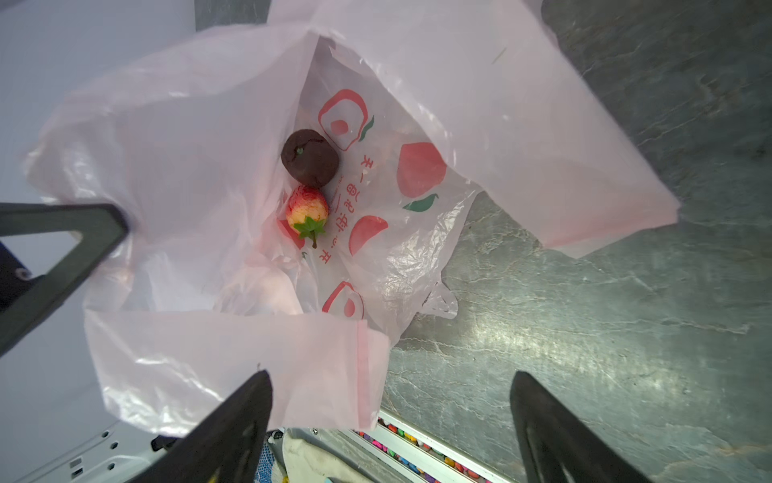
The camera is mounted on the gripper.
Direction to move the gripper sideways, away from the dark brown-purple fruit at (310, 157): right.
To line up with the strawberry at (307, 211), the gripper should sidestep left.
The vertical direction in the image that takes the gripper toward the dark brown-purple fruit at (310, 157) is up.
